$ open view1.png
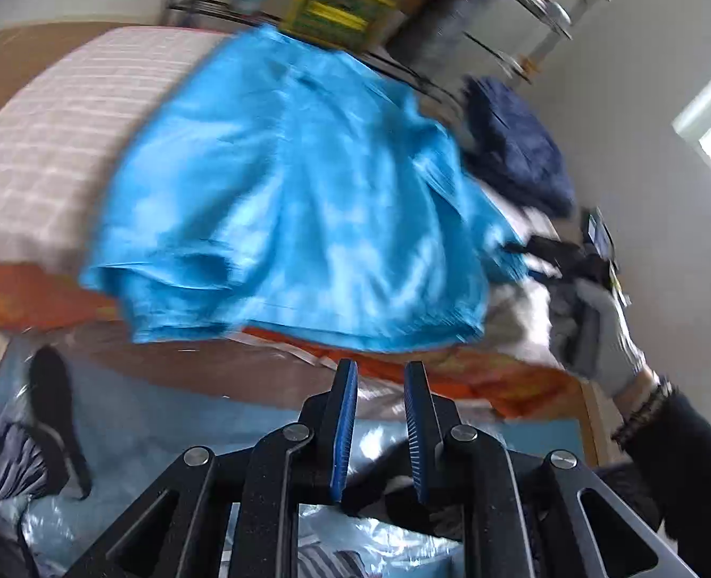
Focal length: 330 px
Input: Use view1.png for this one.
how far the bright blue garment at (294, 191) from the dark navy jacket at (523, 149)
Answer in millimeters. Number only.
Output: 507
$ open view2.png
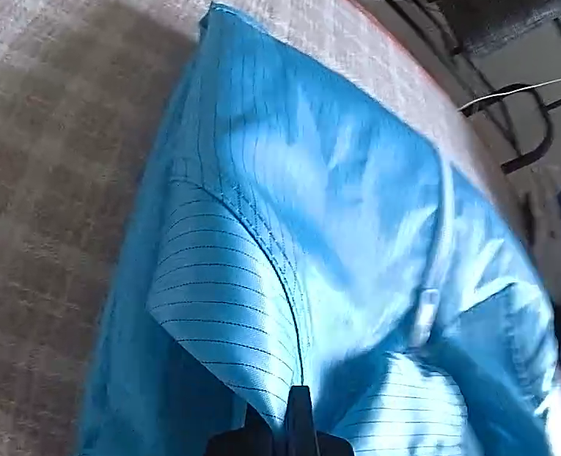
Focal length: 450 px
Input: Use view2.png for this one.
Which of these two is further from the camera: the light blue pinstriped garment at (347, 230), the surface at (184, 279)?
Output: light blue pinstriped garment at (347, 230)
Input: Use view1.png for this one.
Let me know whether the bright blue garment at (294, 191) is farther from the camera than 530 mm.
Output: no
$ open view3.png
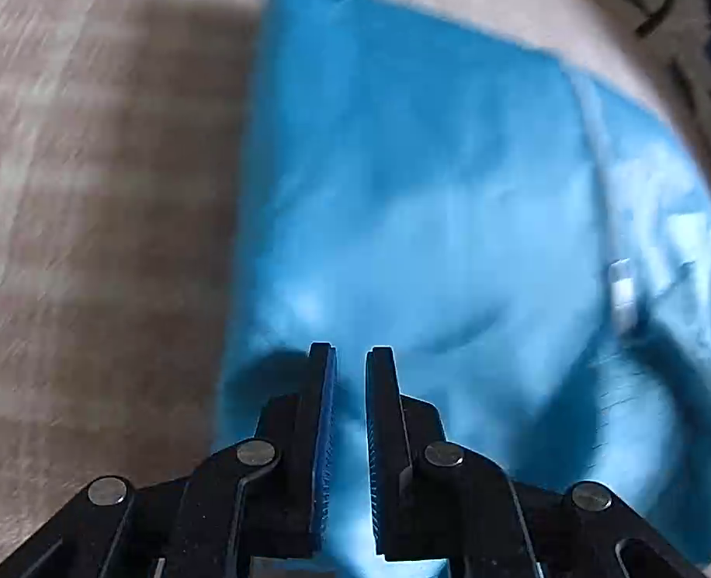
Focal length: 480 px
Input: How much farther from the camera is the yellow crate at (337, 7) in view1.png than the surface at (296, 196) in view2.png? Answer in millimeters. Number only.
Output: 674
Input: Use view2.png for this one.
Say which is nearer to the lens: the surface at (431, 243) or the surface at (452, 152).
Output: surface at (431, 243)
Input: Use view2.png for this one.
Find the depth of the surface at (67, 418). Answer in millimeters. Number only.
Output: 131
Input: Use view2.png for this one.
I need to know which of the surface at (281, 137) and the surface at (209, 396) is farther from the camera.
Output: surface at (281, 137)
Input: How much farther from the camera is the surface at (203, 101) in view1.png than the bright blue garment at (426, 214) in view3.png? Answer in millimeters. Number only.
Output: 207
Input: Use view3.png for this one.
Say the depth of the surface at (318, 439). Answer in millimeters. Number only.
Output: 87
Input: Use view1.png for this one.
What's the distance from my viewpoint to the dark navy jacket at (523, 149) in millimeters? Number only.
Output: 571
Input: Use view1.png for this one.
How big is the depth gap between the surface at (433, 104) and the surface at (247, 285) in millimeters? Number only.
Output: 945
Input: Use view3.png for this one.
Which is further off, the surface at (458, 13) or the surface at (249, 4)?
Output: surface at (458, 13)
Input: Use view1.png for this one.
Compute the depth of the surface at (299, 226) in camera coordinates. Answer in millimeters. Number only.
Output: 311
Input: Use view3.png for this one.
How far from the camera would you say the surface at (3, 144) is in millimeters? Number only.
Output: 133
